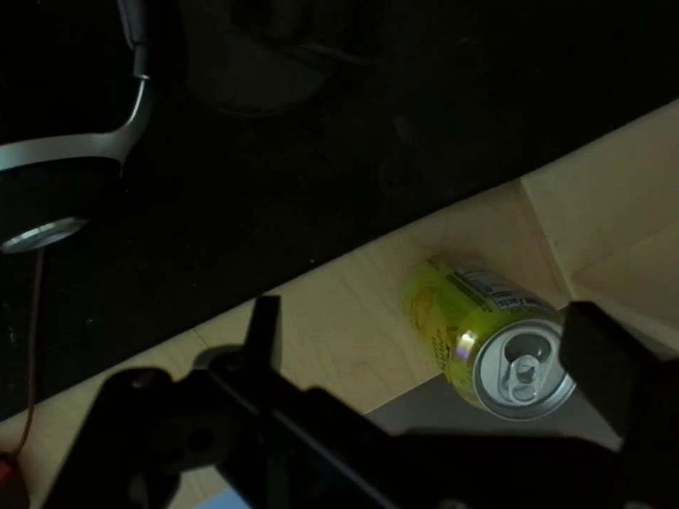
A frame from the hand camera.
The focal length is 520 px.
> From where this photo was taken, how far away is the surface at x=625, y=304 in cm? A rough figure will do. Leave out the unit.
30
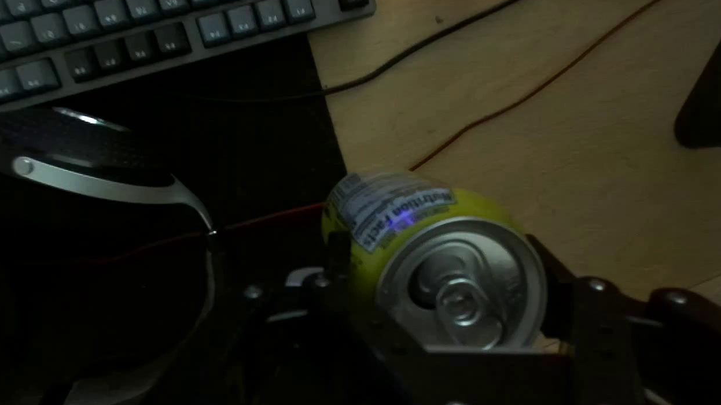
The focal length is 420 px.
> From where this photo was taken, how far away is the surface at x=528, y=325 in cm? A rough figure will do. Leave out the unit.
15
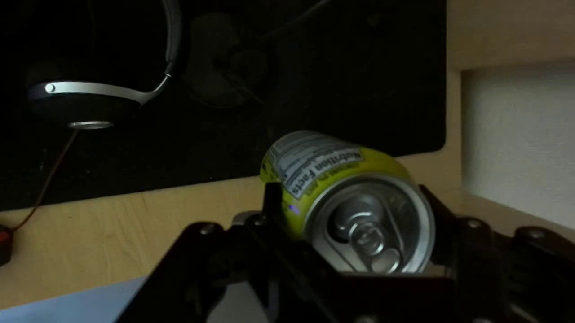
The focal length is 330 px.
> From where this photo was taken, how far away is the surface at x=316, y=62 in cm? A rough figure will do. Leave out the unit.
45
